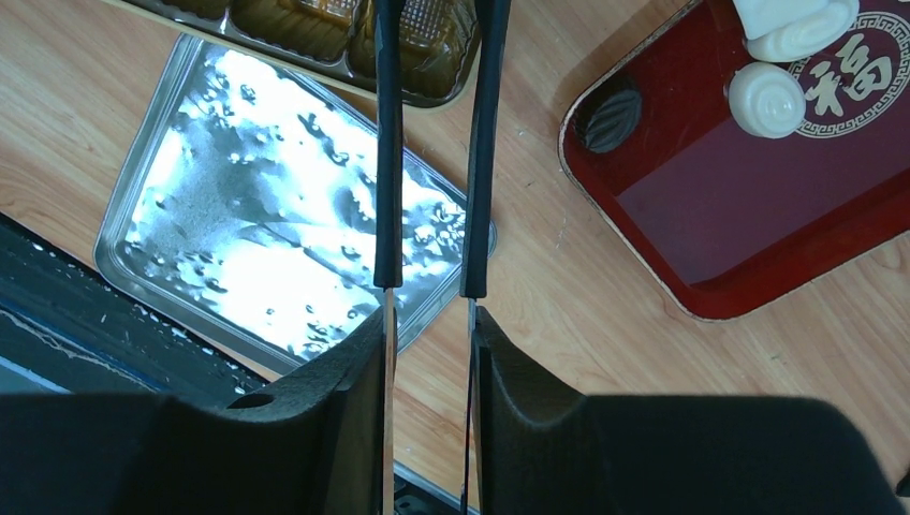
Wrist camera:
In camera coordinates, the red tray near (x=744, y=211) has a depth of 25.1 centimeters.
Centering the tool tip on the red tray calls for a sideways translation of 16.6 centimeters right.
